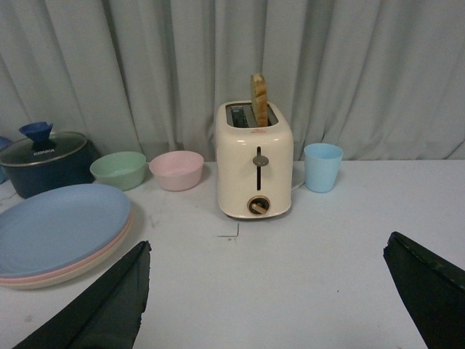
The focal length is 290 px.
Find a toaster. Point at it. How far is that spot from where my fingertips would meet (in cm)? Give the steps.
Where the fingertips would meet: pixel (256, 243), depth ≈ 10.0 cm
Toaster: pixel (254, 155), depth ≈ 44.6 cm
Forward = object depth − fingertip depth = 44.6 − 10.0 = 34.6 cm
Right of the fingertips ≈ 2.5 cm
Down from the fingertips ≈ -5.7 cm
Straight-line distance = √(forward² + right² + down²) = √(34.6² + 2.5² + (-5.7)²) = 35.2 cm
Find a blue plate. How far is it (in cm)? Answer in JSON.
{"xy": [63, 225], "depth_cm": 50.5}
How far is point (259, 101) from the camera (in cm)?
49.4
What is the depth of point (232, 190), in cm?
47.9
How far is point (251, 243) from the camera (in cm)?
46.8
